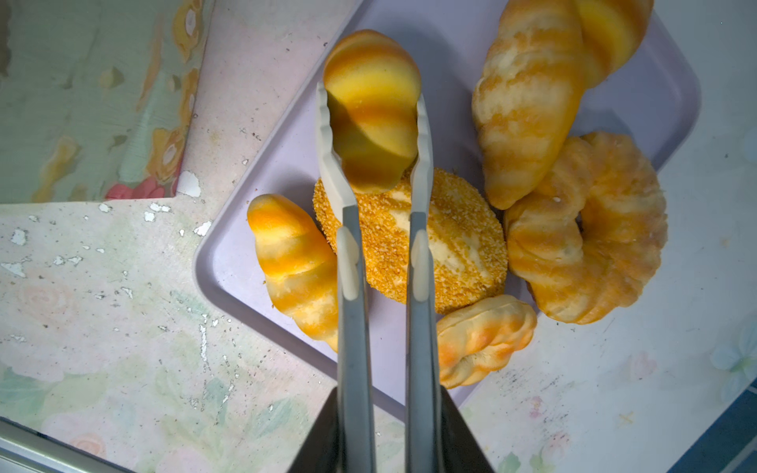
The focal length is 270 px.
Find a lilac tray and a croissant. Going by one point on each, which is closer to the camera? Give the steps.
Lilac tray: pixel (645, 102), depth ≈ 23.3 cm
Croissant: pixel (295, 255), depth ≈ 18.1 cm
Comparison: 18.1 < 23.3
Closer: croissant
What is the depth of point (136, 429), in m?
0.242
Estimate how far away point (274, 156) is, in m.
0.204
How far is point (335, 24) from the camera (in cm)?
19.3
